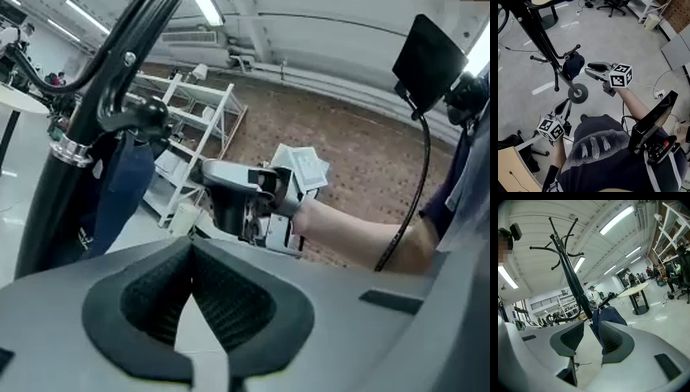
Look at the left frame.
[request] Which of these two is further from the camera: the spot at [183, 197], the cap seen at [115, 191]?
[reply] The spot at [183, 197]
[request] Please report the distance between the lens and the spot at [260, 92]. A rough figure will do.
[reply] 9 ft
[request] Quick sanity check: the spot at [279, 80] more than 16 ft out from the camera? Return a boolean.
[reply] False
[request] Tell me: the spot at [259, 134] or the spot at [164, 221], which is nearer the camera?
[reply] The spot at [164, 221]
